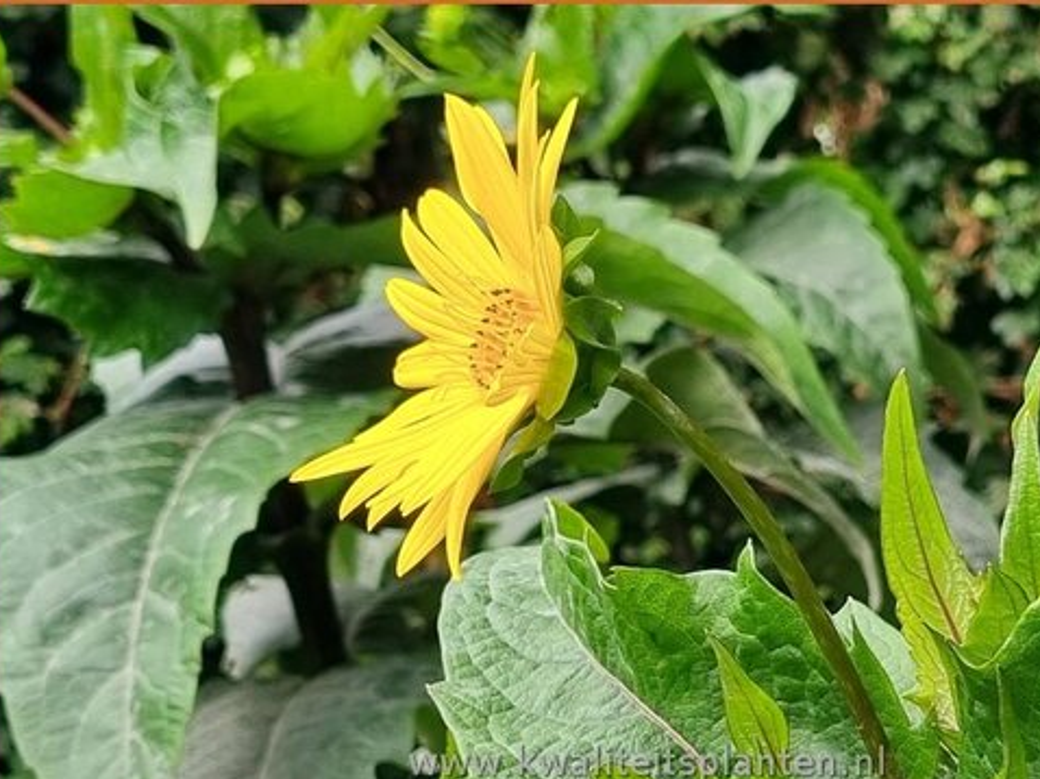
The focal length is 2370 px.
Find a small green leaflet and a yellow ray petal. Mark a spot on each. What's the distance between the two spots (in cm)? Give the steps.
Small green leaflet: at (921, 560), depth ≈ 33.1 cm
Yellow ray petal: at (488, 177), depth ≈ 31.8 cm
Difference across the image ≈ 7.9 cm
Depth difference = 33.1 − 31.8 = 1.3 cm
Total distance = √(difference across the image² + depth difference²) = √(7.9² + 1.3²) = 8.0 cm
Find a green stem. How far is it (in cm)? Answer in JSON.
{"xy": [799, 592], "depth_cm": 30.8}
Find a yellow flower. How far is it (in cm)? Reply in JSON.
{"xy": [468, 334], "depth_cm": 33.7}
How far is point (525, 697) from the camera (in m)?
0.347
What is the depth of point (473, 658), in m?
0.353
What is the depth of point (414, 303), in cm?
34.4
